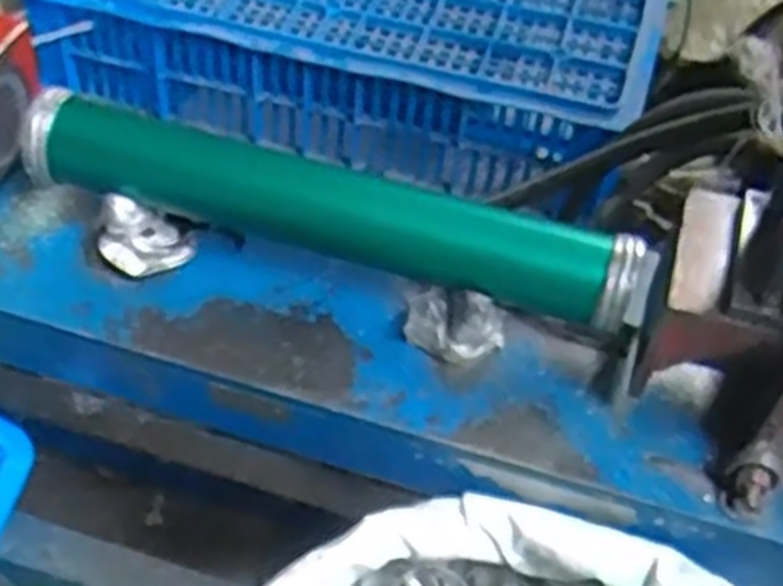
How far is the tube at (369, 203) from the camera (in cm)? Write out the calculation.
Edges: (22, 132), (648, 295)
Actual size ~ 37.5 cm
Size in pixels = sqrt((648 - 22)**2 + (295 - 132)**2) = 647 px
Focal length ~ 1020 px
Depth = focal length * actual size / size in pixels = 1020 * 37.5 / 647 = 59.1 cm
